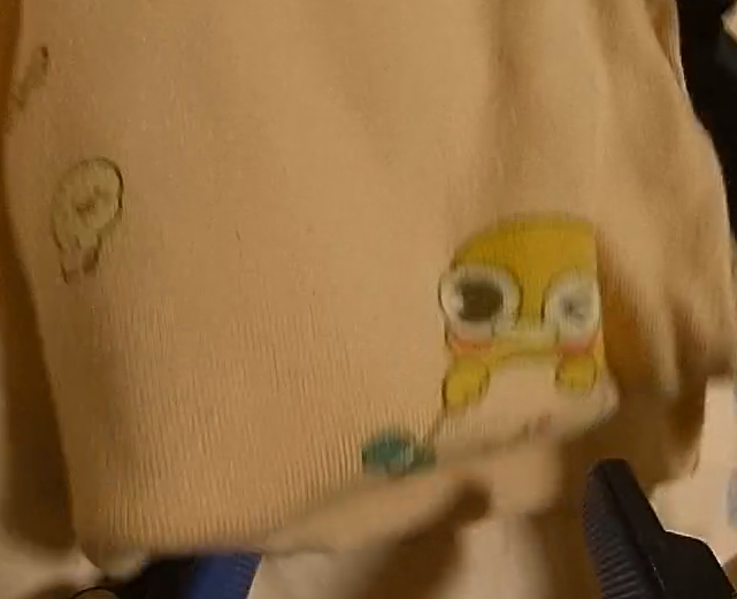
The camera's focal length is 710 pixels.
**Find a peach garment and give the pixel.**
(322, 150)

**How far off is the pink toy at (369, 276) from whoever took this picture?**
No pink toy in view.

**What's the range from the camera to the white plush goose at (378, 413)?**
Not visible.

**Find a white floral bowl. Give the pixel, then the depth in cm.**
Not in this picture.

